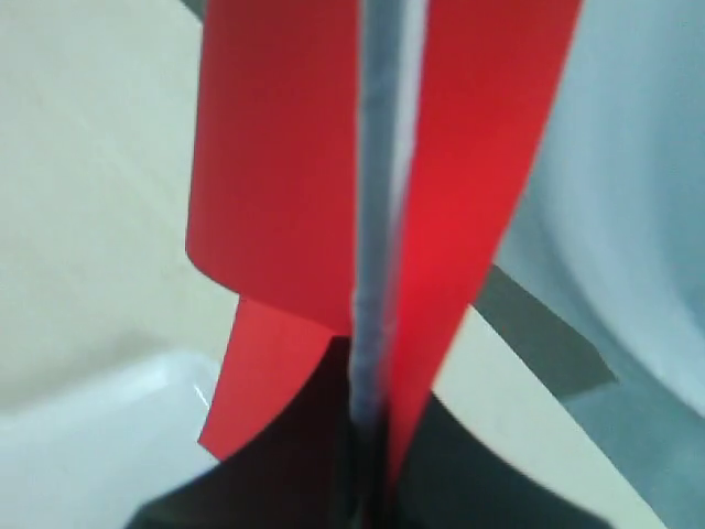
> Tell me how far into the scene the tray at (98,430) sits, measured from the camera. Report lengths in inches. Number only.
12.4
> I'd like to know the distance between the tray at (98,430) and point (231,295). Report lengths in inches. Number only.
5.2
> I need the actual distance from point (240,477) to point (272,452), not the on-screen one. Report lengths in inches. Number only.
0.3
> From the camera, how far is point (240,477)? Report lengths in inches. Number only.
2.5
> Depth reading at point (19,165)? Report lengths in inches. Number only.
15.1
> how far apart point (75,353) and point (219,295)
Report lengths in inches. Number only.
4.1
> Next: point (138,160) or point (272,452), which is closer to the camera?
point (272,452)
> please estimate depth for point (219,295)
Report lengths in inches. Number only.
16.1
